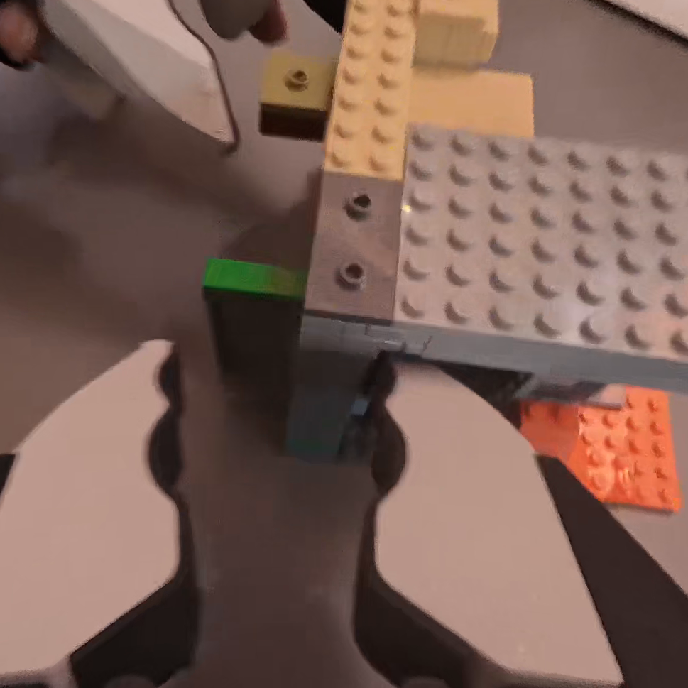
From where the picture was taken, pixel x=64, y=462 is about 0.084 metres away.
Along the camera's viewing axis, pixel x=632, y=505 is 0.197 metres out.
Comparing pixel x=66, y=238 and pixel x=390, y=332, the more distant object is pixel x=66, y=238.
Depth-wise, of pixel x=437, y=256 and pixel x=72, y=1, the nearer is pixel x=437, y=256.
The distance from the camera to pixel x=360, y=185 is 0.115 metres.
